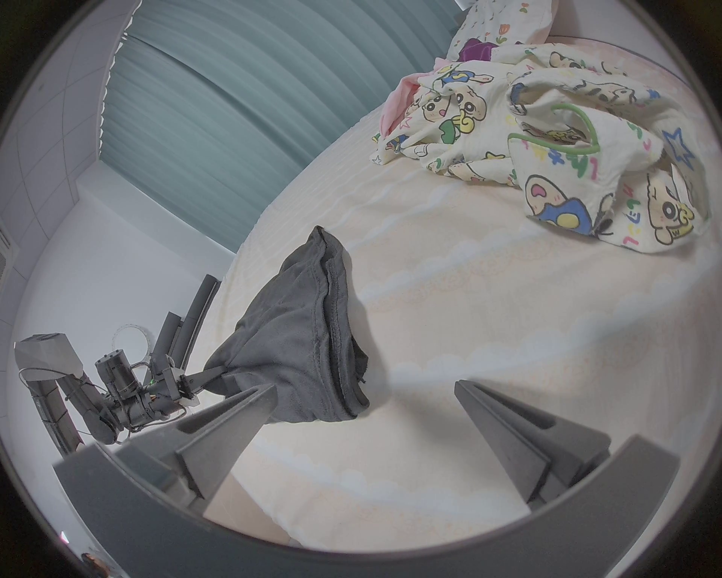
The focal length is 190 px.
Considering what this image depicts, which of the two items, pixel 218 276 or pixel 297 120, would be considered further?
pixel 218 276

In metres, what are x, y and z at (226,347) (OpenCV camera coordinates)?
(-0.230, 0.099, 0.286)

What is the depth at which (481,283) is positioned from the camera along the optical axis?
4.52 inches

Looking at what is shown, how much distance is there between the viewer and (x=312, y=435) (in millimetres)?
138

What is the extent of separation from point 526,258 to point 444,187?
115 millimetres

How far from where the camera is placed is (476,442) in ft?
0.24

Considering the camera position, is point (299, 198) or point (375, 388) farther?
point (299, 198)

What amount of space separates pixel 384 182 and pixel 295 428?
32.6 cm

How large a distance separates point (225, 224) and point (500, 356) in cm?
265.6

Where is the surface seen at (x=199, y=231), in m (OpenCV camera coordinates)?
(-2.105, -0.760, 2.042)

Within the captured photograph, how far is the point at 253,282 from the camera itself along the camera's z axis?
50.5cm

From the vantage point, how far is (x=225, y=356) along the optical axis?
0.28m

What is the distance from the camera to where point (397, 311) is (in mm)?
150

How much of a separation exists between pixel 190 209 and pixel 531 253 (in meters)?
2.85

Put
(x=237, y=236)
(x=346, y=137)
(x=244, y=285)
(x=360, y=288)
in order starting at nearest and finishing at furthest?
(x=360, y=288) → (x=244, y=285) → (x=346, y=137) → (x=237, y=236)

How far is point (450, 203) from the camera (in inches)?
6.36

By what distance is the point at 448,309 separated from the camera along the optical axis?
0.12 m

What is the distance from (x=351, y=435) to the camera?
0.12 metres

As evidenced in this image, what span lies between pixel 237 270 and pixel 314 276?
83.2 cm

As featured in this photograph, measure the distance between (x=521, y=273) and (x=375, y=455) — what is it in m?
0.15

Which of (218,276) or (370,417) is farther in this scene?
(218,276)

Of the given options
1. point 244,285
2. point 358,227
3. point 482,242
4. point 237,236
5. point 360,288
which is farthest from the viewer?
point 237,236

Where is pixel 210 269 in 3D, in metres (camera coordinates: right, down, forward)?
(-1.909, -0.257, 2.106)
